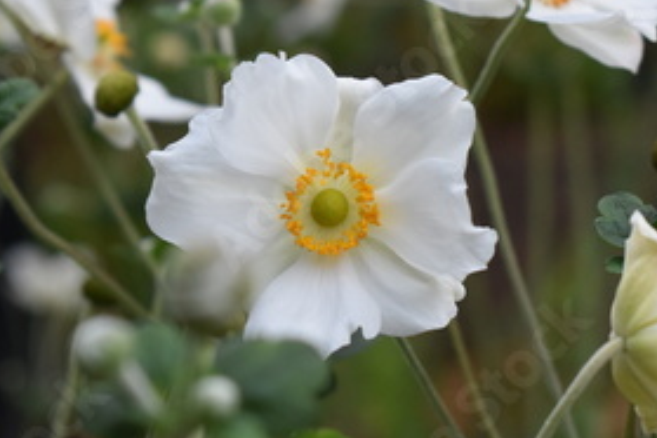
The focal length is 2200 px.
The white anemone flower @ column 328, row 201: how wide, in cm? Digits only.

6.9

Before I do anything, I need to know how wide the yellow stamen ring @ column 330, row 206 is. Answer in cm. Digits only.

1.9

What's the grasp width for the white petal @ column 314, row 304, in cm? Digits only.

2.5

